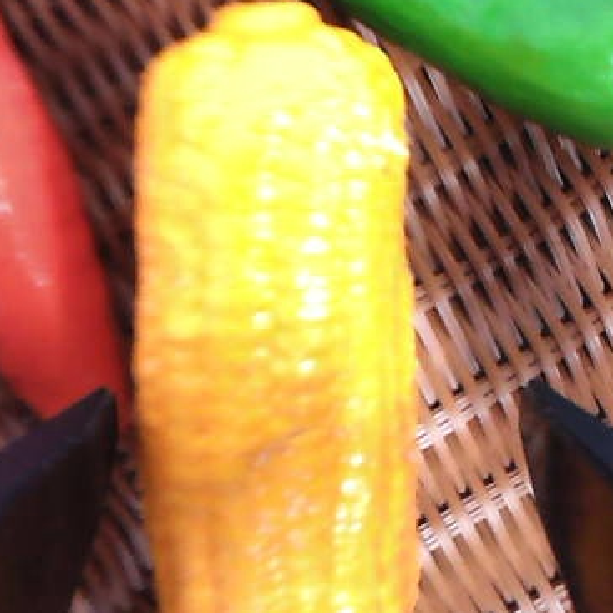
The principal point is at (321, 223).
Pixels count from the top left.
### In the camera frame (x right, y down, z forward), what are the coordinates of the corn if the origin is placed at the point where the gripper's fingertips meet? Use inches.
(-0.3, -0.6, -0.5)

